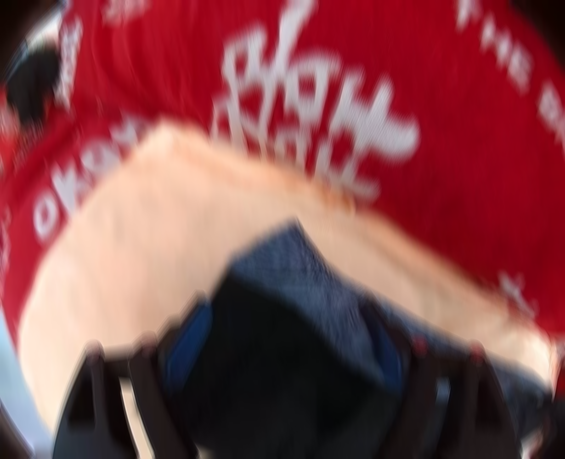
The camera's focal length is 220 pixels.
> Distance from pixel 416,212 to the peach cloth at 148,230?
It's about 9.9 inches.
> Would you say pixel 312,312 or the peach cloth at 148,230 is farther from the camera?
The peach cloth at 148,230 is the farther one.
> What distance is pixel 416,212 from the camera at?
Somewhere near 6.4 inches.
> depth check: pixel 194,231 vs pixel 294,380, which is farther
Pixel 194,231 is further.
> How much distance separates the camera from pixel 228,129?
Somewhere near 7.6 inches.
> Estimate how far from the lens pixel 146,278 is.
6.9 inches from the camera.
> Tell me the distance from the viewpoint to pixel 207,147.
Somewhere near 8.6 inches.
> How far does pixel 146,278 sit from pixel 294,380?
Roughly 6.2 inches.
